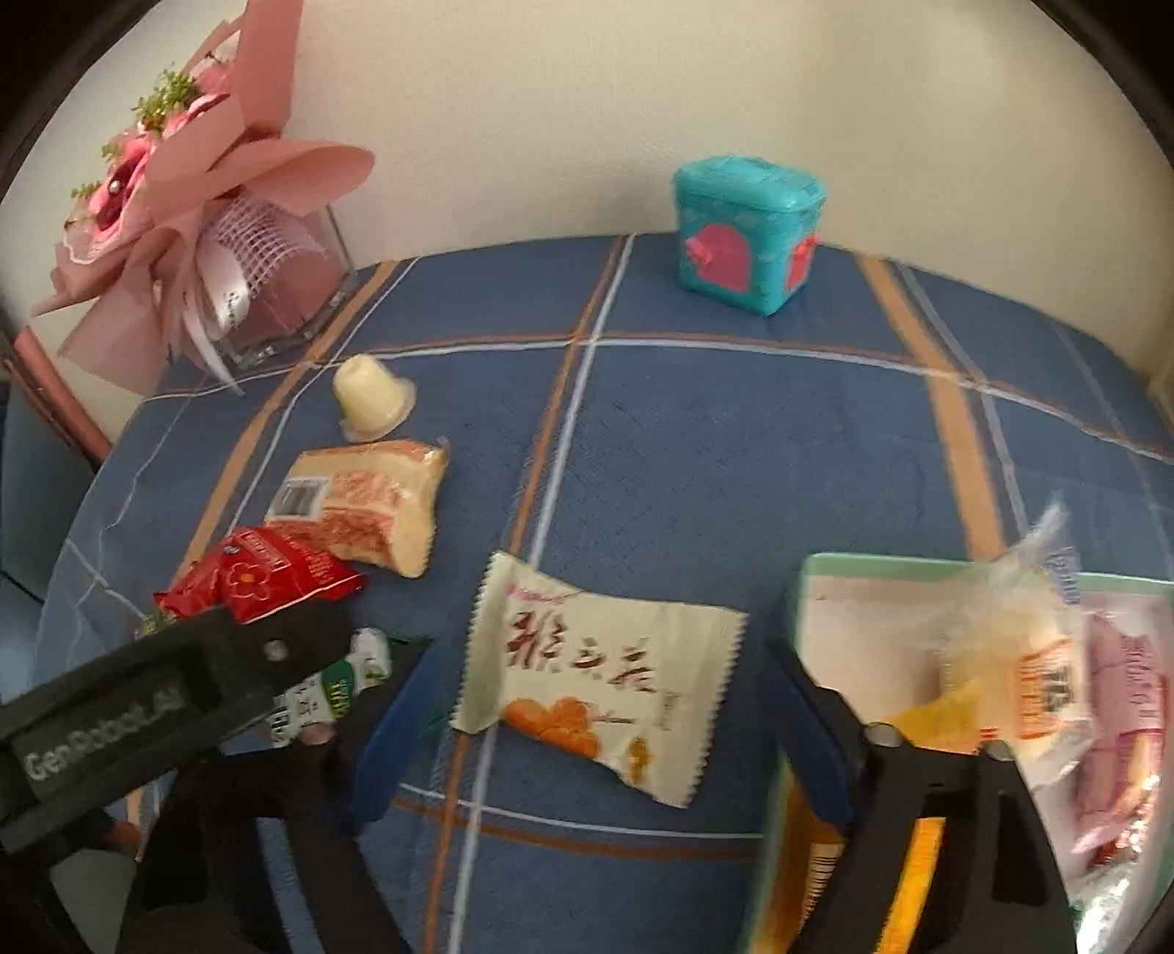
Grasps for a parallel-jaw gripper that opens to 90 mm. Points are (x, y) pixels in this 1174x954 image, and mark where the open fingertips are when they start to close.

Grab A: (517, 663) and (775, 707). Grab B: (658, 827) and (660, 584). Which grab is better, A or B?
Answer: B

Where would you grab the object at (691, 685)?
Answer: [[551, 779], [621, 573]]

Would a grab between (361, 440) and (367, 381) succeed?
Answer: Yes

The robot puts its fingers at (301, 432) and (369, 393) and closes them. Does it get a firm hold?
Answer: No

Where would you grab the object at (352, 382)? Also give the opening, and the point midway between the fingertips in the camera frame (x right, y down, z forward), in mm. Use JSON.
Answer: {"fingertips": [[332, 400], [420, 409]], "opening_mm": 74, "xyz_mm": [-125, -64, 227]}

